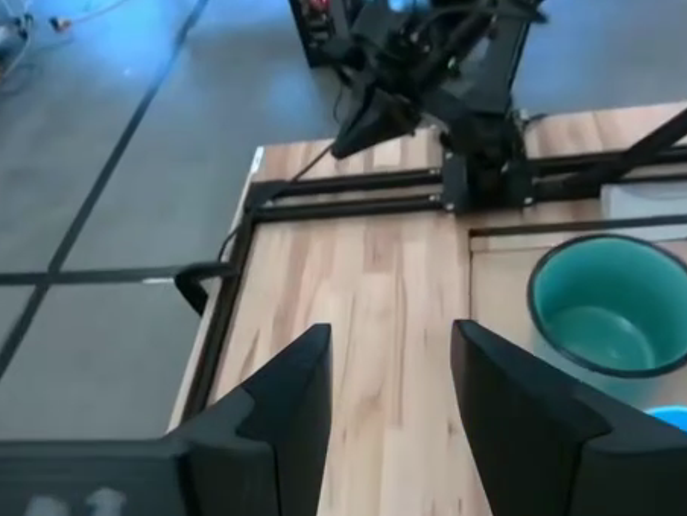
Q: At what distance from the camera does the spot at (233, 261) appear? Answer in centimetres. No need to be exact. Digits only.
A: 74
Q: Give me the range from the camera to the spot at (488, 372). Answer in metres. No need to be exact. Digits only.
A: 0.08
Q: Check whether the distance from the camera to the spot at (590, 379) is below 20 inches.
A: yes
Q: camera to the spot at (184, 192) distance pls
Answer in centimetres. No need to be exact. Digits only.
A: 226
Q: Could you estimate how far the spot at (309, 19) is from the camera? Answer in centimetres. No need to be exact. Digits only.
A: 250
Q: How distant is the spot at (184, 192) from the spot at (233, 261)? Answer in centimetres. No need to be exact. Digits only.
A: 165
